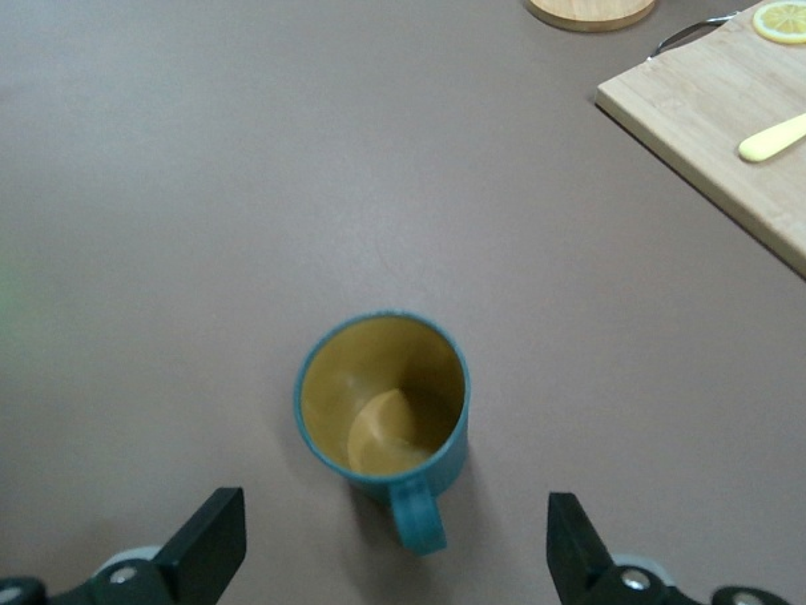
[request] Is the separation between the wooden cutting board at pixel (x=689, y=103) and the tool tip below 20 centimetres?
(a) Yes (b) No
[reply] b
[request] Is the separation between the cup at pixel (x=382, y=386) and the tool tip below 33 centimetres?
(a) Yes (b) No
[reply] a
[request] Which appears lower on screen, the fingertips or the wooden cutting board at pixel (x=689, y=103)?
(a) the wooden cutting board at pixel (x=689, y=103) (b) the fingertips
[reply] b
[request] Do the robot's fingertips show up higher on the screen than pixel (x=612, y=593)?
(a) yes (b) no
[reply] a
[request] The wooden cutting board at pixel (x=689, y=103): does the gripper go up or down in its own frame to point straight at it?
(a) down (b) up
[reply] b
